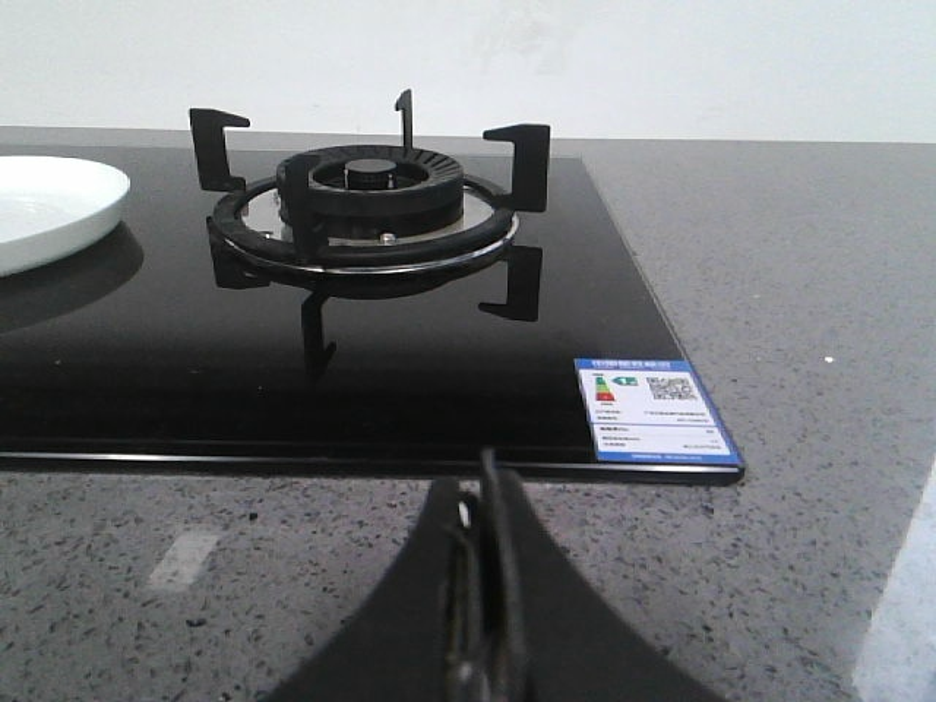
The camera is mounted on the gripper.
Measure the gap from the fingertips to the plate at (60,204). Roughly is fine. Say it as you would aloud.
forty-three centimetres
